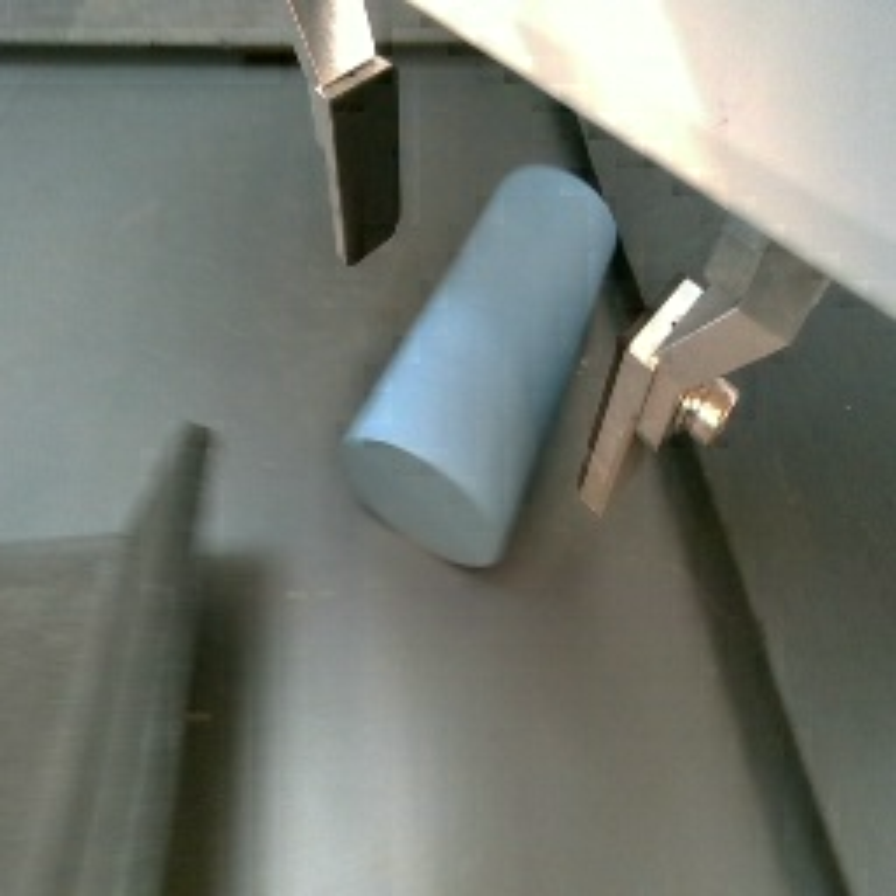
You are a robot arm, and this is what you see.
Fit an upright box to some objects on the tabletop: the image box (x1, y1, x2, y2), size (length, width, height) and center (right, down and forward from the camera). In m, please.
blue cylinder: [343, 164, 616, 567]; [0.096, 0.041, 0.029]; [0.015, -0.021, 0.158] m

